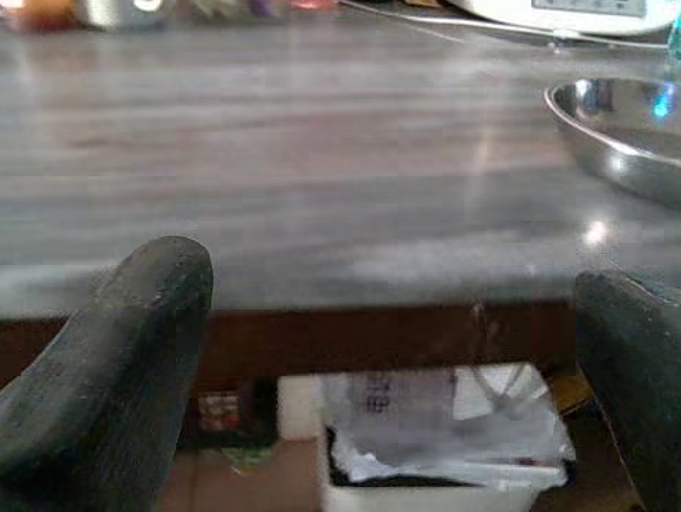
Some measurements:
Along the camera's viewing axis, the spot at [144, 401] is seventy-one millimetres out.
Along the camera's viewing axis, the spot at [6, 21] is four hundred ninety-nine millimetres out.
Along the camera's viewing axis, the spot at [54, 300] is two hundred six millimetres out.
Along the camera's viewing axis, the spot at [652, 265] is two hundred thirty-seven millimetres out.
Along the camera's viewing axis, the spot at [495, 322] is two hundred thirty-six millimetres out.
